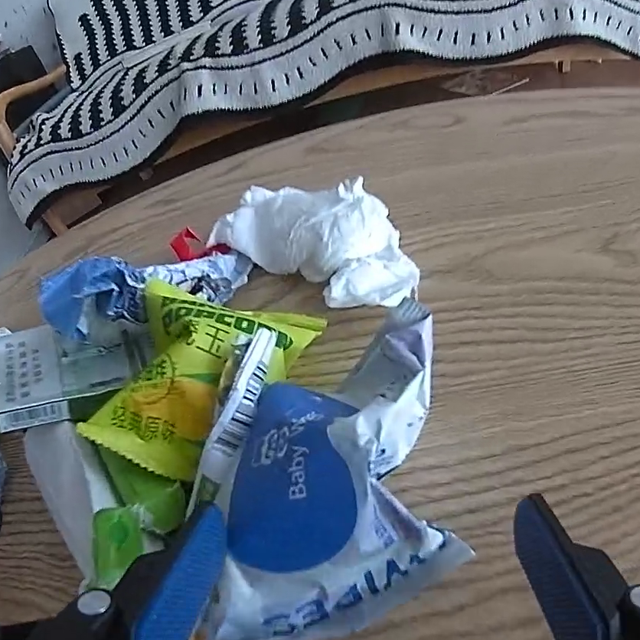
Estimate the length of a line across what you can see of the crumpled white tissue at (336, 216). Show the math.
Physical size ≈ 5.5 cm
Edge pixels: (304, 278), (357, 177)
Size in pixels = √((357 − 304)² + (278 − 177)²) = 114 px
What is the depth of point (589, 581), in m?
0.076
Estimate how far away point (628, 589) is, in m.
0.072
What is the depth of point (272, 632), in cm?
11.6
